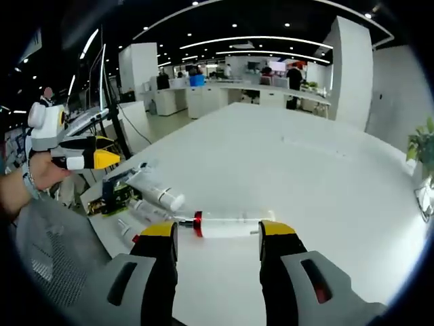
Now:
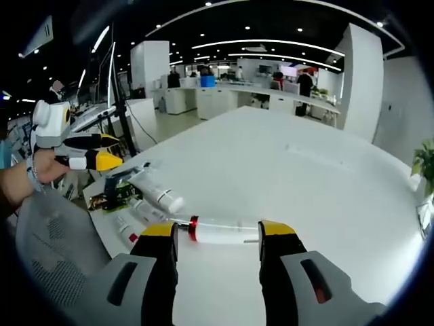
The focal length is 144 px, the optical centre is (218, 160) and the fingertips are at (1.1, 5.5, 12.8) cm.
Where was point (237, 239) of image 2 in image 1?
[243, 232]
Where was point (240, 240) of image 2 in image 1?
[246, 232]
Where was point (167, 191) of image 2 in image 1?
[167, 189]
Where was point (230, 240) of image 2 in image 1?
[236, 233]
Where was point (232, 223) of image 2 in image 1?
[237, 216]
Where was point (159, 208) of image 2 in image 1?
[160, 206]
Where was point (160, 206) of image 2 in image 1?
[161, 204]
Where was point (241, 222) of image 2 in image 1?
[245, 213]
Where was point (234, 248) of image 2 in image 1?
[240, 241]
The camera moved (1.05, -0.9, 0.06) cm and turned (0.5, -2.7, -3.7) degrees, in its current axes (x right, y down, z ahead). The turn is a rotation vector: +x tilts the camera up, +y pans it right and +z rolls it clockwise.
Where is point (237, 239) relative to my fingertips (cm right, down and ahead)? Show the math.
Match in image 1: (243, 232)
Lens distortion: too large to triangulate
Depth by eye: about 19.8 cm
Right of the camera: about 3.0 cm
Down from the camera: about 12.4 cm
From the fingertips = (right, down, depth) - fingertips = (3.0, 12.4, 19.8) - (1.1, 5.5, 12.8) = (1.9, 6.9, 7.0) cm
Between the fingers? no
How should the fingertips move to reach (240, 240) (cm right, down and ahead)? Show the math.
Match in image 1: (246, 232)
Lens distortion: too large to triangulate
Depth by eye: about 19.8 cm
Right of the camera: about 3.5 cm
Down from the camera: about 12.5 cm
From the fingertips = (right, down, depth) - fingertips = (3.5, 12.5, 19.8) - (1.1, 5.5, 12.8) = (2.4, 7.0, 7.0) cm
Between the fingers? no
